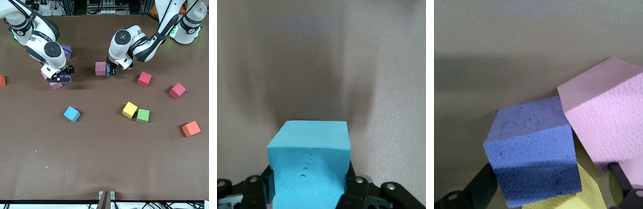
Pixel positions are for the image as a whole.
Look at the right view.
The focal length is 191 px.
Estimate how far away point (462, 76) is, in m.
0.163
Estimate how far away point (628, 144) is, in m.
0.131
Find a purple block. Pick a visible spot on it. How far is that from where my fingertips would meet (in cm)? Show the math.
Where the fingertips would meet: at (553, 164), depth ≈ 16.4 cm
Purple block: at (533, 149), depth ≈ 12.7 cm
Ahead = object depth - fingertip depth = 12.7 - 16.4 = -3.7 cm
Right of the fingertips ≈ -1.1 cm
Down from the fingertips ≈ -2.4 cm
Total distance = √(ahead² + right² + down²) = √((-3.7)² + (-1.1)² + (-2.4)²) = 4.5 cm
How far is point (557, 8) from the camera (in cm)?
15.5
